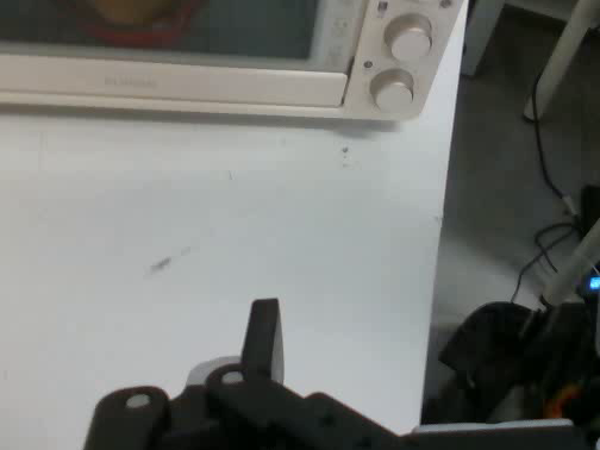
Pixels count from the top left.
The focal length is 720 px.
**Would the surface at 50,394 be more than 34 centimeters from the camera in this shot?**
Yes

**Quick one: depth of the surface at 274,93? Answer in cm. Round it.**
66 centimeters

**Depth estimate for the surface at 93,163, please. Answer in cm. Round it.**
66 centimeters

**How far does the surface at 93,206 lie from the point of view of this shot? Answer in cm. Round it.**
64 centimeters

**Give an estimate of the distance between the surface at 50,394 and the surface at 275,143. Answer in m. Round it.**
0.30 meters

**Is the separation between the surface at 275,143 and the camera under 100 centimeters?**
Yes

